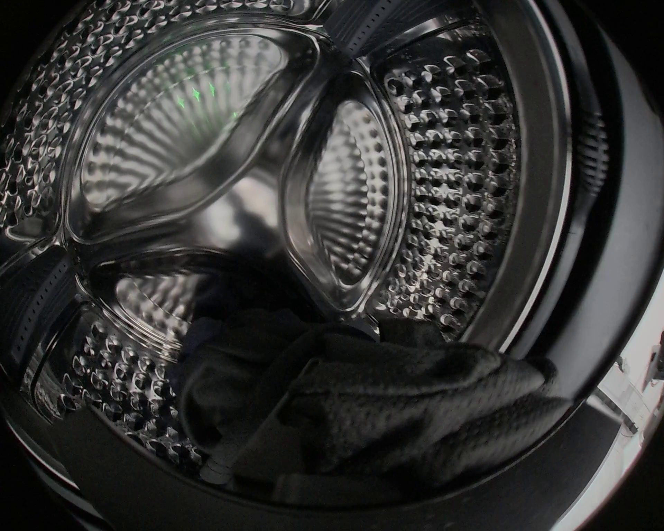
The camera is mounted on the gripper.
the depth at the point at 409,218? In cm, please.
28.9 cm
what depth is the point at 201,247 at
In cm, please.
16.3 cm
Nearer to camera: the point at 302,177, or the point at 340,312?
the point at 302,177
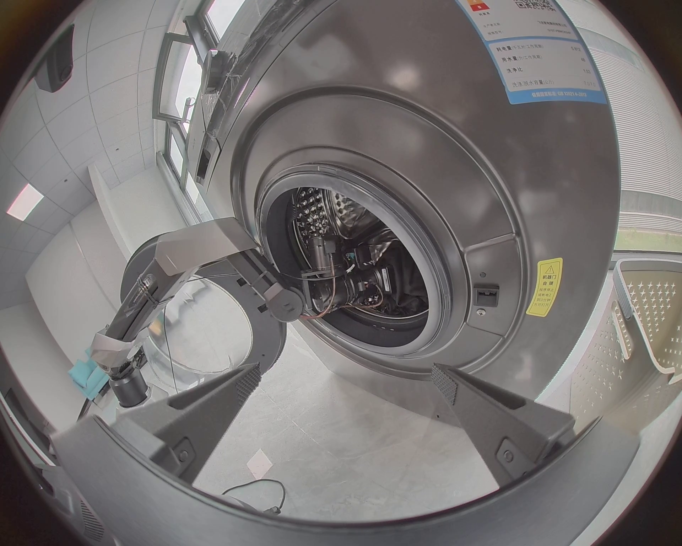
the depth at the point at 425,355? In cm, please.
23.7 cm
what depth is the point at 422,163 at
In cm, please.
10.6 cm
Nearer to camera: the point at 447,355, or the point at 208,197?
the point at 447,355
